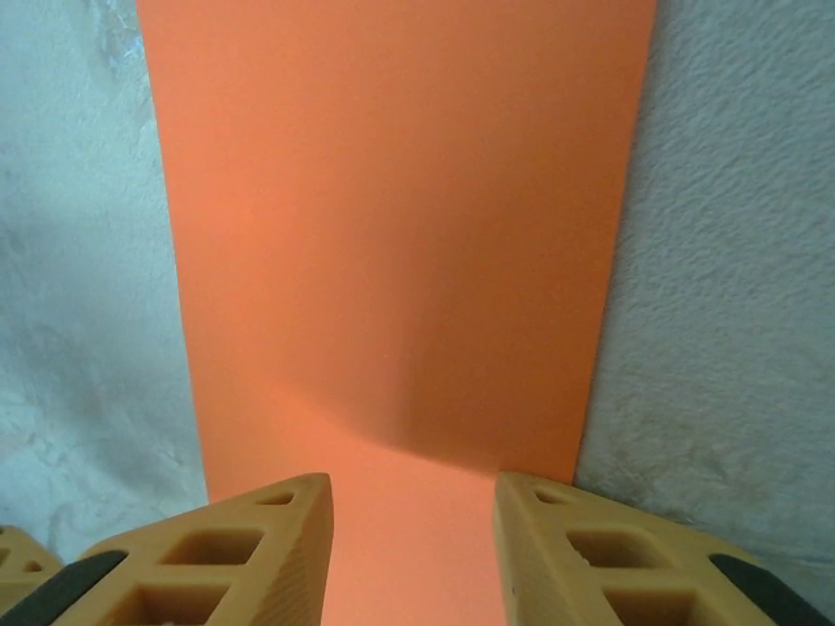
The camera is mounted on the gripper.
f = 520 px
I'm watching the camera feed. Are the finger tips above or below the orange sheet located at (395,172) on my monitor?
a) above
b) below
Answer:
b
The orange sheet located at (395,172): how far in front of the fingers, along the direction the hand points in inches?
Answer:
0.5 inches
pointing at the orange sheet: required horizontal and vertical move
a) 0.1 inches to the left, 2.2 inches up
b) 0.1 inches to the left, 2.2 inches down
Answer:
a
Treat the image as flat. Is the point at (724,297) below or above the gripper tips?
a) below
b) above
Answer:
b
